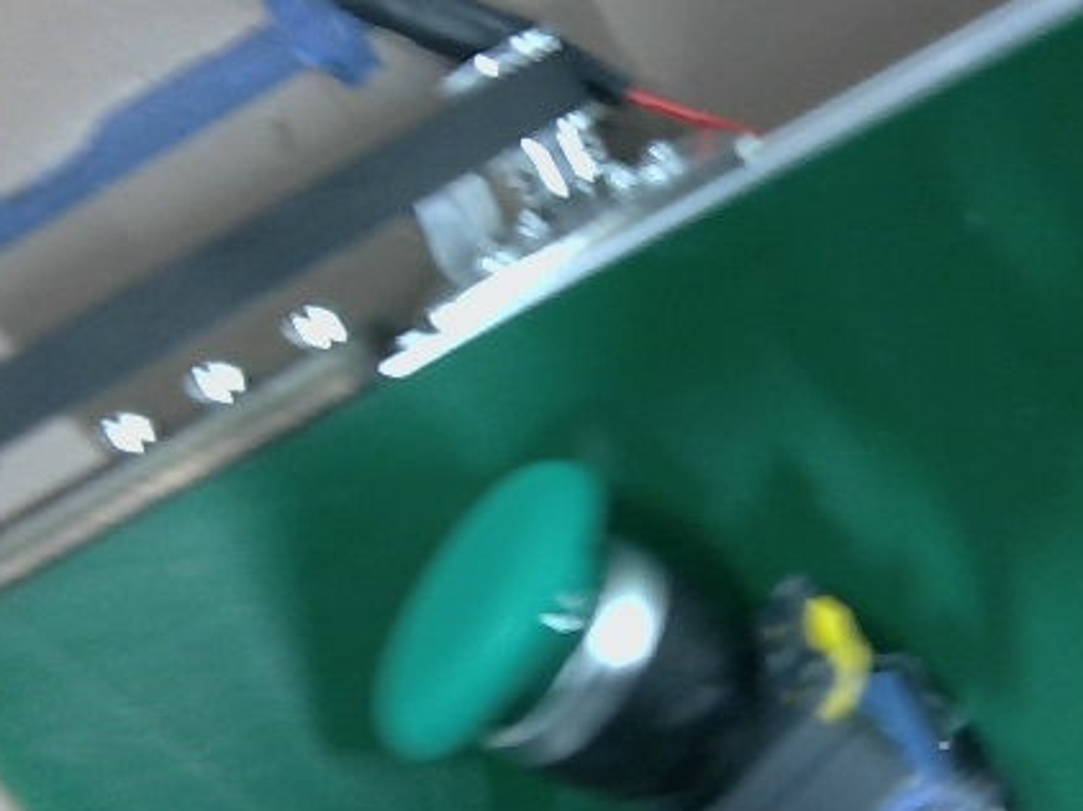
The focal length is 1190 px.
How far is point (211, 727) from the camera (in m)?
0.157
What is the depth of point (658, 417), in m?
0.153
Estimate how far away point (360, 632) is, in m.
0.156
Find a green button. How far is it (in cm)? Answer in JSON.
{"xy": [488, 624], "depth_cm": 14.3}
